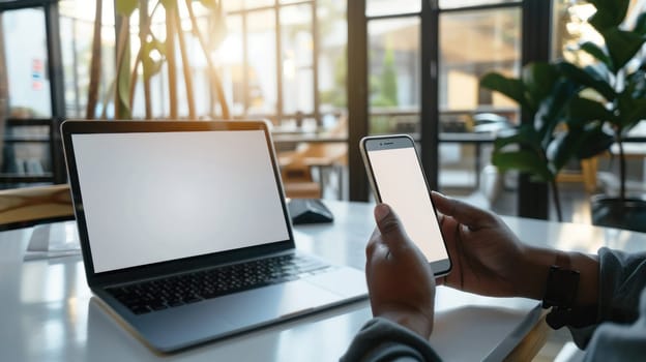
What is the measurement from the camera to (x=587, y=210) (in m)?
3.41

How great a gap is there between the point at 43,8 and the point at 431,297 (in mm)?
3470

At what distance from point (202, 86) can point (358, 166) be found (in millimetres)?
2179

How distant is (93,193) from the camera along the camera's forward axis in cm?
73

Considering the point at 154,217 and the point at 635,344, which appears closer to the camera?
the point at 635,344

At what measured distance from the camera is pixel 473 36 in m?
3.14

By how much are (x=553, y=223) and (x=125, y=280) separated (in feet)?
2.89

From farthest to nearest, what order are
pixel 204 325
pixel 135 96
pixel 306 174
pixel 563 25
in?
pixel 306 174
pixel 563 25
pixel 135 96
pixel 204 325

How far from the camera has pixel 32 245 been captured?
96 cm

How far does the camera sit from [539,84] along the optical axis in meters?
2.31

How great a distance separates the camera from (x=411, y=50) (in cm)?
319

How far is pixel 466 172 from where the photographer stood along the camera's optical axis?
3344 mm

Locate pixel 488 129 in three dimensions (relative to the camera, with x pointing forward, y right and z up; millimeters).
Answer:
(2422, 760, 236)

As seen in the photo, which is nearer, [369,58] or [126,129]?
[126,129]

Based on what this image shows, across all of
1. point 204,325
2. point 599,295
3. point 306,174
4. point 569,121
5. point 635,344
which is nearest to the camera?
point 635,344

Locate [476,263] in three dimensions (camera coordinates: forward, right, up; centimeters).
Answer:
(72, 21, -11)

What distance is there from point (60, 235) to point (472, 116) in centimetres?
266

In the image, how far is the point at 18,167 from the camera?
3445mm

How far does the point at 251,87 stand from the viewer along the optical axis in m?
5.81

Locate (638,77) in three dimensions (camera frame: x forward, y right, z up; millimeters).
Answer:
(2043, 1224, 404)

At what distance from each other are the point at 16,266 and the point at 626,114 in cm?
211

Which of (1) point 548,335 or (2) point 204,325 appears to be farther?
(1) point 548,335

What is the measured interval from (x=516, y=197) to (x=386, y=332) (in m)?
2.73
